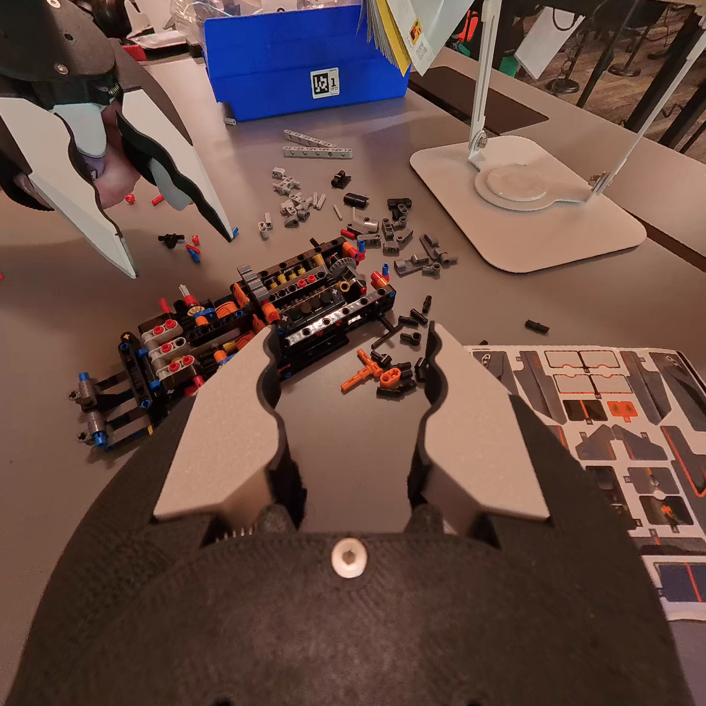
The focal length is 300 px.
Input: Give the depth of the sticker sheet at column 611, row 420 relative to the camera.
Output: 7.3 inches
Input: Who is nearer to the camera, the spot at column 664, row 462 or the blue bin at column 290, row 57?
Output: The spot at column 664, row 462
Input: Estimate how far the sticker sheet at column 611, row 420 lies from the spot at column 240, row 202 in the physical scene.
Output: 15.0 inches
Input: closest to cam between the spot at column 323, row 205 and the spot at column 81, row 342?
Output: The spot at column 81, row 342
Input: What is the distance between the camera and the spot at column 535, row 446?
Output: 2.9 inches
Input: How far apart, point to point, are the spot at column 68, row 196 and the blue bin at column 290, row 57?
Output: 14.8 inches
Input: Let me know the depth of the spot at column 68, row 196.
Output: 6.5 inches
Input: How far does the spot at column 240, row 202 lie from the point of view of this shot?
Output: 12.8 inches
